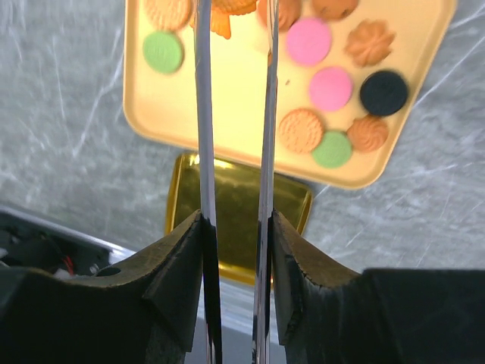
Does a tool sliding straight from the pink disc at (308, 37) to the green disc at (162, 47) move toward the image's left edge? yes
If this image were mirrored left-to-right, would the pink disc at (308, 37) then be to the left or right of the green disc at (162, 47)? left
